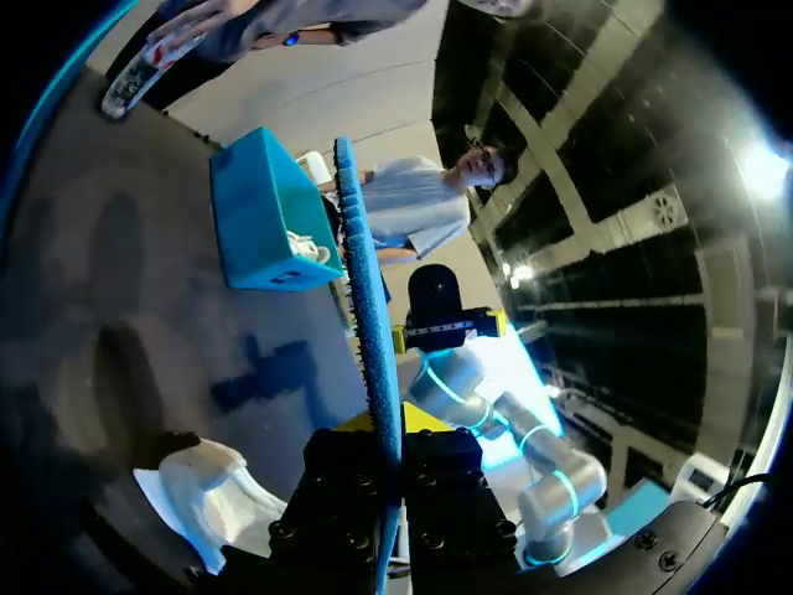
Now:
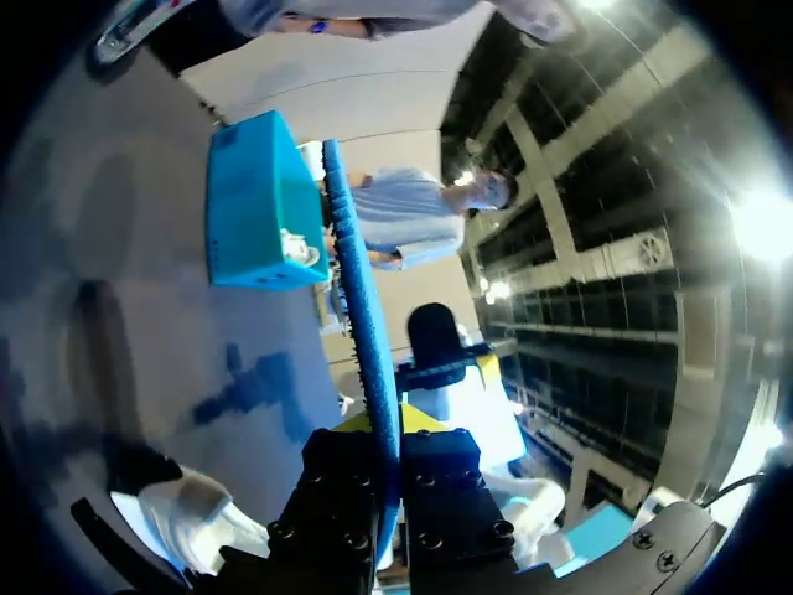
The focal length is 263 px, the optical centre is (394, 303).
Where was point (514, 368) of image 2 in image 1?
[547, 351]
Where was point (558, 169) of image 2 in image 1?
[558, 140]
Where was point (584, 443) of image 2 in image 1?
[621, 420]
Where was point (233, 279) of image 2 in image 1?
[248, 281]
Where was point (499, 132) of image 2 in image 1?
[494, 112]
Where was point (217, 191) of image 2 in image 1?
[223, 206]
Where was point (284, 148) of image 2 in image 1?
[279, 160]
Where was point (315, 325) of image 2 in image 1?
[337, 324]
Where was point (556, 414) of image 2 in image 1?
[593, 394]
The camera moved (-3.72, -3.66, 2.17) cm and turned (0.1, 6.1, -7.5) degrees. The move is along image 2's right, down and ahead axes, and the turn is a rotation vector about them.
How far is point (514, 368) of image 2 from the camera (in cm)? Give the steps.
Same point in image 1: (547, 351)
Lens distortion: too large to triangulate
Depth ≈ 607.3 cm
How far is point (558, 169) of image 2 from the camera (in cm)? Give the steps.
Same point in image 1: (558, 140)
Lens distortion: too large to triangulate
Depth ≈ 319.7 cm
